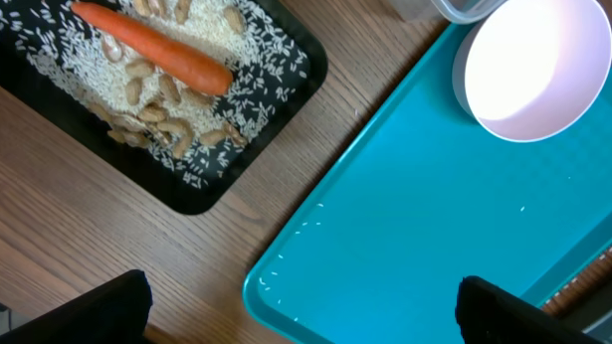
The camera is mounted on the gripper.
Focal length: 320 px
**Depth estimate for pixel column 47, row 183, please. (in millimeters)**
About 308 millimeters.

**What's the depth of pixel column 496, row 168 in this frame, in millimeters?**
About 331 millimeters.

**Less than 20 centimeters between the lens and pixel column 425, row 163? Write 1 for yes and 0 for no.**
0

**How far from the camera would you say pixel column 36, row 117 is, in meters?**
About 0.289 meters.

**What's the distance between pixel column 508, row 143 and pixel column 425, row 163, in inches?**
About 3.4 inches.

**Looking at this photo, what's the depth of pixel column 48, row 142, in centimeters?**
About 29.6 centimeters.

